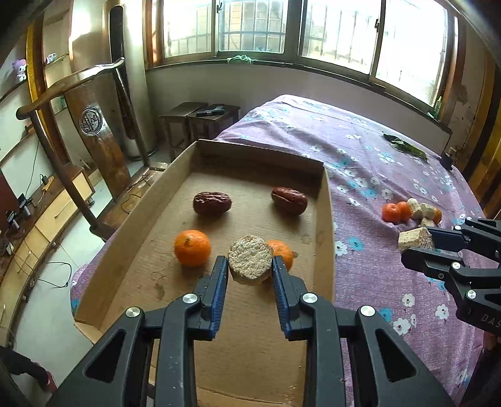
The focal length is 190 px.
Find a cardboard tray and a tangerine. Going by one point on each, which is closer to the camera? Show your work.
Cardboard tray: pixel (249, 366), depth ≈ 12.2 cm
Tangerine: pixel (192, 245), depth ≈ 16.6 cm
Comparison: 12.2 < 16.6
Closer to the camera: cardboard tray
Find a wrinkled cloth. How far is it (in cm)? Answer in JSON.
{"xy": [369, 174], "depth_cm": 31.3}
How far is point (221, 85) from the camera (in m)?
1.30
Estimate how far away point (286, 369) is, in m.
0.12
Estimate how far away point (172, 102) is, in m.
1.51
